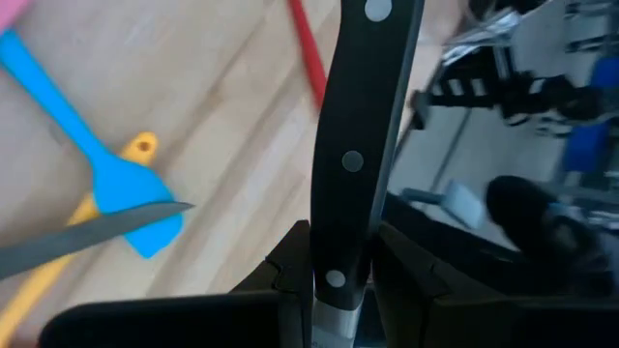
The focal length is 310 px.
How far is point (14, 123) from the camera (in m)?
0.165
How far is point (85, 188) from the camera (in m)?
0.191
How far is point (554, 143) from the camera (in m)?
3.269
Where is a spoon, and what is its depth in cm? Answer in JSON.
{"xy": [128, 185], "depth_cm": 19.1}
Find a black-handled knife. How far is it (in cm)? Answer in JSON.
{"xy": [381, 22], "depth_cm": 6.8}
